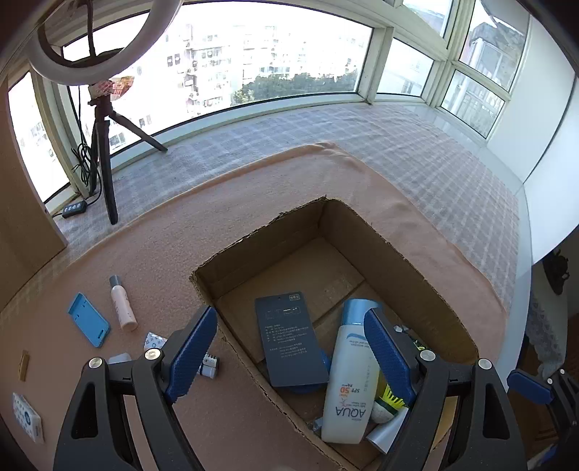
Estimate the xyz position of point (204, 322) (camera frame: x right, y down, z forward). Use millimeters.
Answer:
(-39, 36, 92)

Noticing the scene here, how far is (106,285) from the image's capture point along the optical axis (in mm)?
214

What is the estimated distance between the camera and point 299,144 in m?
0.43

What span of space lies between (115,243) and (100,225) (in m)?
0.07

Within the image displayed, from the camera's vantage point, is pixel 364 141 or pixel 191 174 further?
pixel 364 141

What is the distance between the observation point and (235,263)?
0.21m

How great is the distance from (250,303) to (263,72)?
559 millimetres

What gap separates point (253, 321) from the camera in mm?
220

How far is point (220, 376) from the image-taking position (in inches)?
7.22

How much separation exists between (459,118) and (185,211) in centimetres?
161.5

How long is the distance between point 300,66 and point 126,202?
0.57 m

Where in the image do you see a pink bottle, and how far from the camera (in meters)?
(122, 304), 0.190 meters

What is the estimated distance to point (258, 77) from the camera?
0.46m

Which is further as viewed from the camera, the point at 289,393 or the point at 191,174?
the point at 191,174

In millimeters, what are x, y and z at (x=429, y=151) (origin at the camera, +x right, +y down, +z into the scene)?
(415, -279, 529)

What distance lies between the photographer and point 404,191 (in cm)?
38.1

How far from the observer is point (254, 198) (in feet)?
1.05

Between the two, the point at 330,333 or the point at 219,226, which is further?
the point at 219,226
